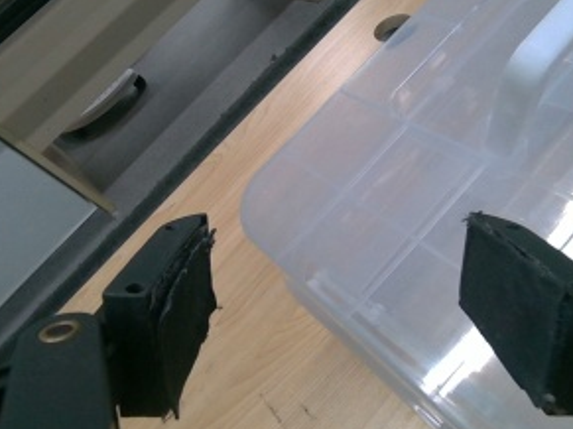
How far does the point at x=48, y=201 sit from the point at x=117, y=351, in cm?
144 cm
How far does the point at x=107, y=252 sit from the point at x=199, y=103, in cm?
65 cm
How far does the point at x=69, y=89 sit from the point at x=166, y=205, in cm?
96 cm
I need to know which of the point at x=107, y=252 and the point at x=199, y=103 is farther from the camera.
the point at x=199, y=103
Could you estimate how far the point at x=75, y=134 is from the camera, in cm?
187 cm
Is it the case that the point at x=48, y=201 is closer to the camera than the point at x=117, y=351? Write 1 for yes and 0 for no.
0
